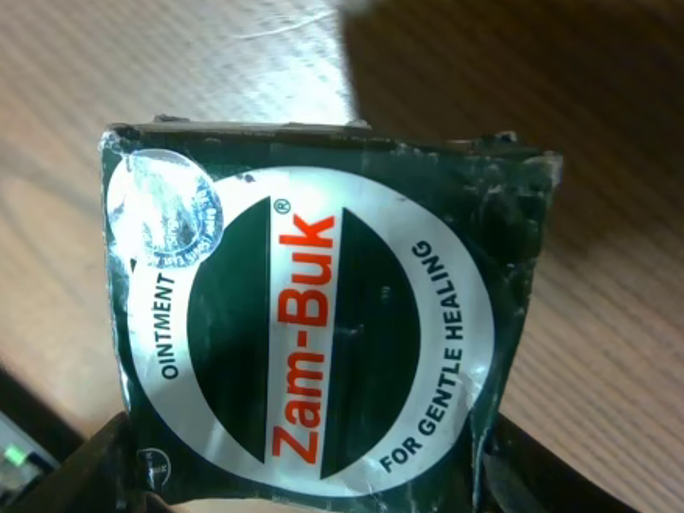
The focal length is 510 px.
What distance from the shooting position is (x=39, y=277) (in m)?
0.214

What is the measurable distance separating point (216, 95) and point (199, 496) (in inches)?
3.74

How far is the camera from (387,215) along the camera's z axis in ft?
0.209

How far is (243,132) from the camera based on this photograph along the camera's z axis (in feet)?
0.205

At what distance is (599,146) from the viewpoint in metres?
0.103

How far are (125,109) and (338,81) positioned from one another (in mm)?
69

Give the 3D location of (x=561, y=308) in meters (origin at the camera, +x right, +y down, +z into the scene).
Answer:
(0.051, 0.012, 0.125)

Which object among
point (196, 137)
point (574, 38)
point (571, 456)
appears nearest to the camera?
point (196, 137)

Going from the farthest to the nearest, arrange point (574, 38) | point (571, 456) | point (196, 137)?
1. point (571, 456)
2. point (574, 38)
3. point (196, 137)

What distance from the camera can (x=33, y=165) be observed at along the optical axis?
17.3 centimetres

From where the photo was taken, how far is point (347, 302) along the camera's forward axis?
0.068 meters

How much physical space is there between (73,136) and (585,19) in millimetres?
145

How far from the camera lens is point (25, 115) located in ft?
0.525

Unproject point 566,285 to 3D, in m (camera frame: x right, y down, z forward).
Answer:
(0.051, 0.007, 0.121)

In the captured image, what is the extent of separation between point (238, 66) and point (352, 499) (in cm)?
9.9

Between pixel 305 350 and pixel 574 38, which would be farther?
pixel 574 38

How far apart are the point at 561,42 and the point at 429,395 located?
6.8 centimetres

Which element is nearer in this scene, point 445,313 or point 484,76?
point 445,313

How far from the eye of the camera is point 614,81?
0.316ft

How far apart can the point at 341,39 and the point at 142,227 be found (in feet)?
0.219

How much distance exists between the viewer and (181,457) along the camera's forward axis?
7.7 centimetres

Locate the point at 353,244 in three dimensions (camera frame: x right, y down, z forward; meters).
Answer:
(0.001, -0.001, 0.065)

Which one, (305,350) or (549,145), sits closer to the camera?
(305,350)
